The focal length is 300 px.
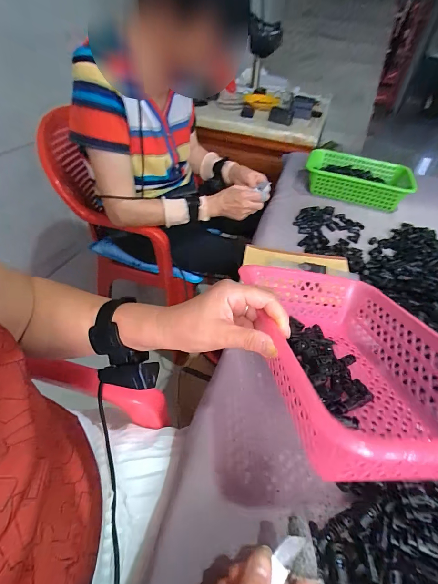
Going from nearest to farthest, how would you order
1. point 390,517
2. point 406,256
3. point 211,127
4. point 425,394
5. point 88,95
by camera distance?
point 390,517, point 425,394, point 88,95, point 406,256, point 211,127

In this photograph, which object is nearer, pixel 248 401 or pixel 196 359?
pixel 248 401

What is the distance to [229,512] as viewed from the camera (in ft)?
0.975

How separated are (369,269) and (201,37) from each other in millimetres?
553

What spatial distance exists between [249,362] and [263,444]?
107mm

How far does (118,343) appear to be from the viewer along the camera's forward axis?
0.337 m

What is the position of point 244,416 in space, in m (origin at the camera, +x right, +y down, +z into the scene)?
(0.031, 0.151, 0.368)

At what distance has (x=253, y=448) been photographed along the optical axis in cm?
34.3

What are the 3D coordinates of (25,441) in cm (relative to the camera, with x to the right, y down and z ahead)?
(-13.0, 10.0, 20.4)

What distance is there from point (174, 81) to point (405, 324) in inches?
29.77

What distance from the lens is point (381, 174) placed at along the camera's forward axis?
959 mm

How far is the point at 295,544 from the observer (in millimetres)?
228

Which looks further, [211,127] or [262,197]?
[211,127]

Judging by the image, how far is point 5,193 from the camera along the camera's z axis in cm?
115.9

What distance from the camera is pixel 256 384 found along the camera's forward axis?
0.406m

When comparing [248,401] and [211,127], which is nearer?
[248,401]

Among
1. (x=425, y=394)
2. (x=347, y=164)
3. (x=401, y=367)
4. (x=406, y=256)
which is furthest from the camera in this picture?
(x=347, y=164)

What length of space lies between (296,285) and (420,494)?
0.282 metres

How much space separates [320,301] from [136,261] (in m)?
0.586

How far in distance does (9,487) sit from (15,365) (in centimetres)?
8.4

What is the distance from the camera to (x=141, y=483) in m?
0.371

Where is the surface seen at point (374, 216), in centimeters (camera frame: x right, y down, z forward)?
(42.8, -20.8, 83.6)

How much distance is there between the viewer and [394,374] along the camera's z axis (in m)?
0.380
